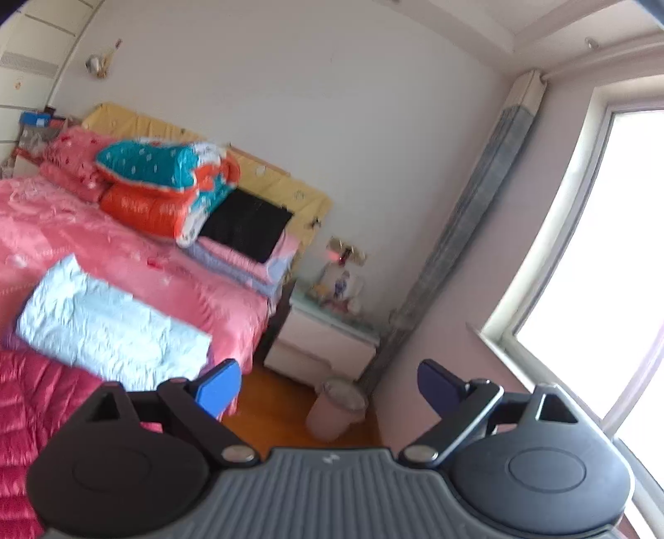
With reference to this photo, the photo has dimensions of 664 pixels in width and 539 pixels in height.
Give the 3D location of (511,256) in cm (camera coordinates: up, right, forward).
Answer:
(13.5, 73.8, 110.2)

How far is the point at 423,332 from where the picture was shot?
157.3cm

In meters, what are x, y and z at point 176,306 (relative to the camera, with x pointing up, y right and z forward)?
(-0.057, -0.524, 0.963)

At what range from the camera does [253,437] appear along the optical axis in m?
1.204

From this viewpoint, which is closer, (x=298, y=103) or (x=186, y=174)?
(x=186, y=174)

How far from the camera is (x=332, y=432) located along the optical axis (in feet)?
4.492

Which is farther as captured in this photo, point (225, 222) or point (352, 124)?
point (352, 124)

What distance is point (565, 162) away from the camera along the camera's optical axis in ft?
2.947

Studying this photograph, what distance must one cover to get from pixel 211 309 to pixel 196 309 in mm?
67

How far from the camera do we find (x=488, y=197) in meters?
1.346

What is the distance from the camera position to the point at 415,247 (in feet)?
5.847

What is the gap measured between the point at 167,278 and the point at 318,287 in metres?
0.882

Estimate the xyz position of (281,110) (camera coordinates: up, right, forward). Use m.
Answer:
(1.055, -0.286, 1.578)

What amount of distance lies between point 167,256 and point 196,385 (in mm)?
1342

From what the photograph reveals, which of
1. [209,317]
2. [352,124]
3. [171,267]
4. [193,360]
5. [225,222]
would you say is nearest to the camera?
[193,360]

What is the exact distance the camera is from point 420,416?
1288 millimetres

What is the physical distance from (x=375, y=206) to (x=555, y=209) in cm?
101.1

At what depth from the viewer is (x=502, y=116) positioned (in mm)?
1308

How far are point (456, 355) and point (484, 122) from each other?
143.2 centimetres

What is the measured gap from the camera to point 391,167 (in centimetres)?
166.1

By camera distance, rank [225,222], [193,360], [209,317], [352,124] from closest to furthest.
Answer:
[193,360] < [209,317] < [225,222] < [352,124]

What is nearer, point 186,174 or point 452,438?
point 452,438

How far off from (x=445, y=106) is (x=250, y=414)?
2.009 meters
